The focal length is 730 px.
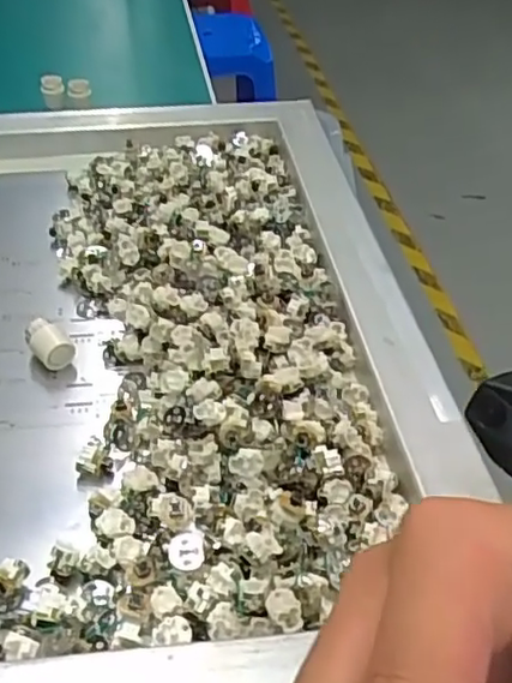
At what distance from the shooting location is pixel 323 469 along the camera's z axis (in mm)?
352

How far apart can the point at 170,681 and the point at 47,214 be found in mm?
375

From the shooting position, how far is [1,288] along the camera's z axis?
0.48 meters

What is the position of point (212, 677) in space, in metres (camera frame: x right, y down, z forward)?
(-0.016, 0.124, 0.272)

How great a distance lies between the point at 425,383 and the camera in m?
0.39

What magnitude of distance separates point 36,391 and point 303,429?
0.15 m

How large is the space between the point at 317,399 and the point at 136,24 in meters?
0.81

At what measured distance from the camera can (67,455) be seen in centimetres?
37.6

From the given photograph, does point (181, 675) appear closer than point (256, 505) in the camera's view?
Yes

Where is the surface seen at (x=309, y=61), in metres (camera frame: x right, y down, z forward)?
(0.204, -1.060, 2.784)

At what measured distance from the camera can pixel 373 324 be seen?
1.393 feet

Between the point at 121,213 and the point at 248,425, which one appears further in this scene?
the point at 121,213

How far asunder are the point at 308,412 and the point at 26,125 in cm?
38.8

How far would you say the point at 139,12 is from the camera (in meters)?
1.02

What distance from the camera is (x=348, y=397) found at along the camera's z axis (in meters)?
0.39

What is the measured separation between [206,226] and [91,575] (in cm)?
25.2

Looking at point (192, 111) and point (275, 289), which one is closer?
point (275, 289)

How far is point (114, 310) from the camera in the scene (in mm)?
448

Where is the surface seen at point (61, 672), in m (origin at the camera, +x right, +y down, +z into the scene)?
(-0.072, 0.122, 0.269)

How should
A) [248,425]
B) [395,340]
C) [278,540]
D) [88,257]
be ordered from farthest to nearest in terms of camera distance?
[88,257] > [395,340] > [248,425] > [278,540]

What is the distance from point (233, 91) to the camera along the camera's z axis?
1.76 m

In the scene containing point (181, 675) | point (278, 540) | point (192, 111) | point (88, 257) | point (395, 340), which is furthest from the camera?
point (192, 111)

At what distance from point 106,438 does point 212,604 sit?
0.383 feet
